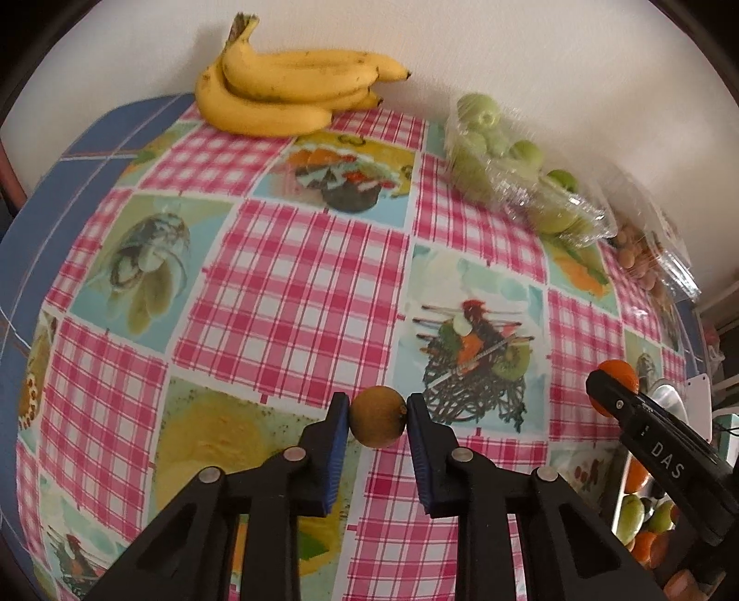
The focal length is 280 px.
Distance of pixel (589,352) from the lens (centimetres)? about 19.3 cm
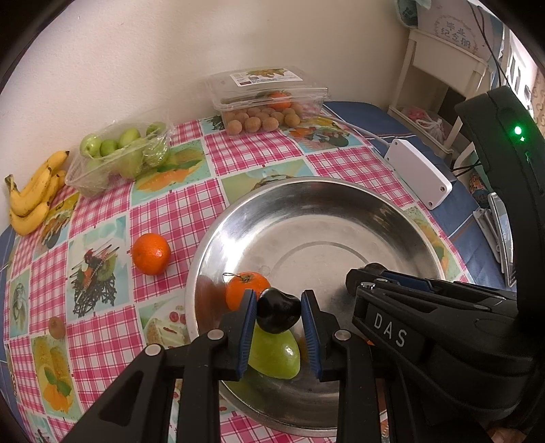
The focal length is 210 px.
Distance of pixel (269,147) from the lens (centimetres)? about 27.9 cm
